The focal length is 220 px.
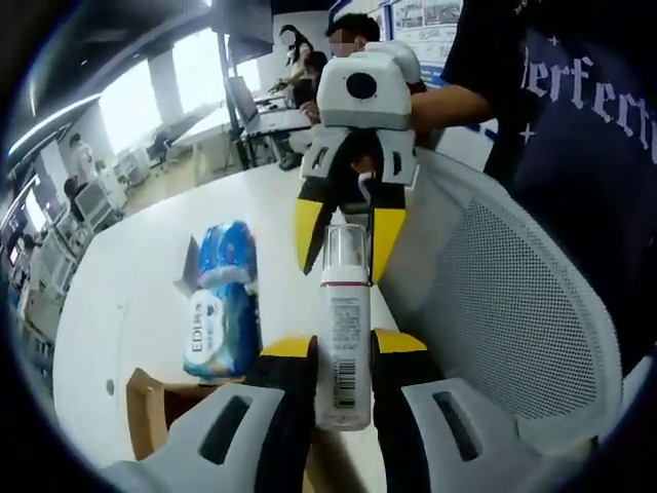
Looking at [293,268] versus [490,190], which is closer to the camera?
[490,190]

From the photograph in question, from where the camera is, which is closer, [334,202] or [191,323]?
[334,202]

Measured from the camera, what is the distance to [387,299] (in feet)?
1.141

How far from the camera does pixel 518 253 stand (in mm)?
169

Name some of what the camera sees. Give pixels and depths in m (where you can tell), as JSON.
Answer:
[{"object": "white pump bottle", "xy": [342, 329], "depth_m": 0.102}, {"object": "white mesh-backed chair", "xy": [513, 308]}, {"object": "dark printed shirt", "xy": [575, 113]}, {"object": "white table", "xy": [154, 267], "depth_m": 0.397}]

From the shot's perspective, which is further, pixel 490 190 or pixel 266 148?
pixel 266 148

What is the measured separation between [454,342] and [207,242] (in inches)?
17.06

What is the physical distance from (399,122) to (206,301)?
31.4cm

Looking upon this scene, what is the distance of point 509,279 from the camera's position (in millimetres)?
176

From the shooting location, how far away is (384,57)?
0.123 metres

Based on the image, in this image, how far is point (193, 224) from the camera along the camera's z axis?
0.502 meters

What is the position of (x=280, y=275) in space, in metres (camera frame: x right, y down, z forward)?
(-0.100, 0.066, 0.372)

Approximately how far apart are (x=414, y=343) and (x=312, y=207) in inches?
4.12

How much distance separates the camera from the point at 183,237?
0.468 m

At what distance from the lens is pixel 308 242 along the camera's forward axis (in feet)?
0.454

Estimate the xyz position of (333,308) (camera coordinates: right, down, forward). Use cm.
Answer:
(-0.2, 3.7, 10.9)

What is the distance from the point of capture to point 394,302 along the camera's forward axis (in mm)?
334

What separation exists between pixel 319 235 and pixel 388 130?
105 mm
